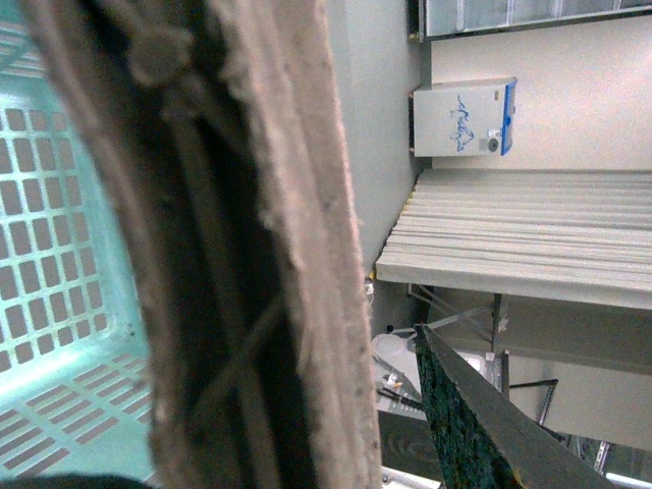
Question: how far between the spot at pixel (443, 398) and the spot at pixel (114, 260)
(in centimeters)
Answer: 31.0 centimeters.

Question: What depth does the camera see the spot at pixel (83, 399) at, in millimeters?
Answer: 292 millimeters.

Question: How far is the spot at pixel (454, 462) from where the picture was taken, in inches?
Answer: 3.2 inches.

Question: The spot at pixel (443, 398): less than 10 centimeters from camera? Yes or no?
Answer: Yes.

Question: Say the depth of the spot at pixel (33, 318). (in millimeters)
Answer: 287 millimeters.

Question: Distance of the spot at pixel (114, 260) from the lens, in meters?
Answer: 0.324 meters.

